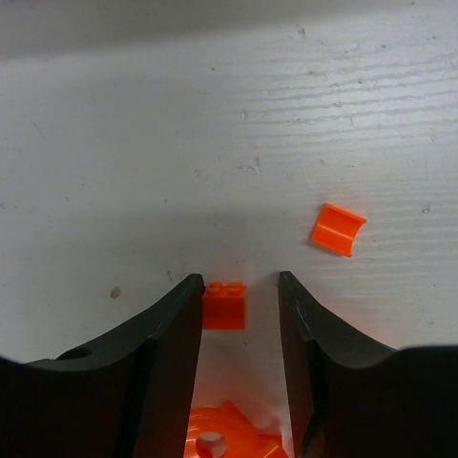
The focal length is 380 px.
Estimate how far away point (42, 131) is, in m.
0.150
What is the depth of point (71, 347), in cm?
16.2
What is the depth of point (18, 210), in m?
0.155
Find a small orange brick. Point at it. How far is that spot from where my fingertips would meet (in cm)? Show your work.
Where the fingertips would meet: pixel (240, 280), depth: about 14.9 cm
Small orange brick: pixel (223, 304), depth: about 14.1 cm
Forward = object depth - fingertip depth = 14.1 - 14.9 = -0.8 cm
Right of the fingertips: about -0.6 cm
Down from the fingertips: about 0.8 cm
Total distance = sqrt(forward^2 + right^2 + down^2) = sqrt((-0.8)^2 + (-0.6)^2 + 0.8^2) = 1.3 cm
